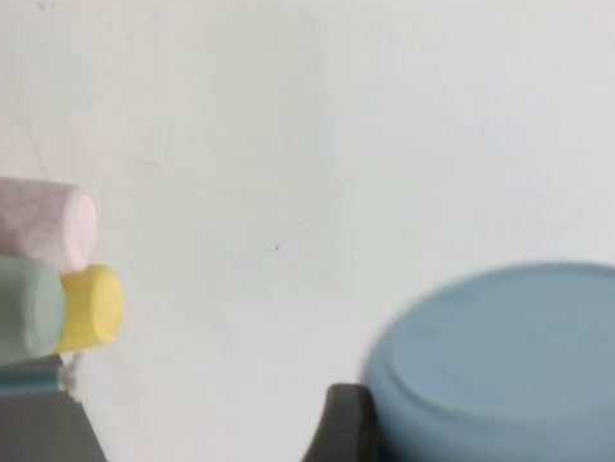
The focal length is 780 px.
- Tell me the distance between the camera and the spot at pixel (39, 69). Answer in cm.
- About 61.6 centimetres
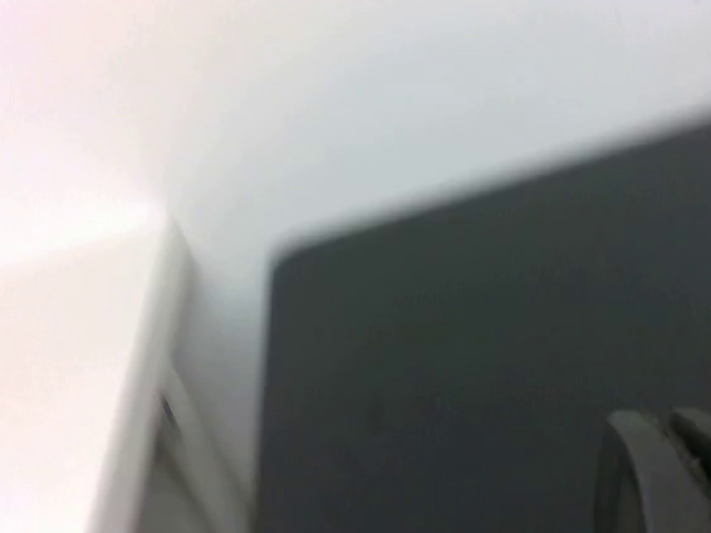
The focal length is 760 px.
- Tell me the distance between the camera and the spot at pixel (647, 63). Answer in cm.
- About 63.4 centimetres
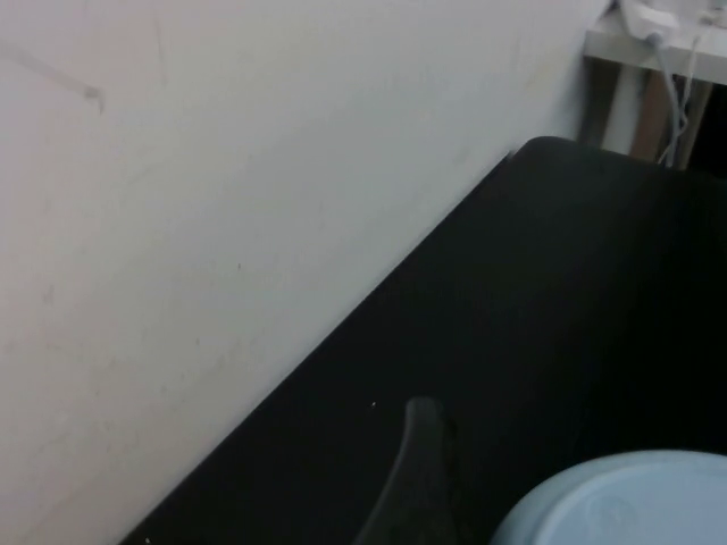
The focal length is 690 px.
- Tell me the distance between the camera and the spot at pixel (400, 220). Answer in cm.
- About 55.6 centimetres
